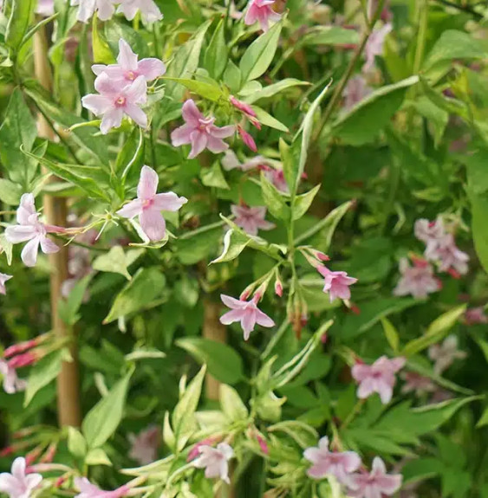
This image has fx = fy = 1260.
- Is the pink five-petaled flower seen at (151, 205)'s width under 4 cm?
- yes
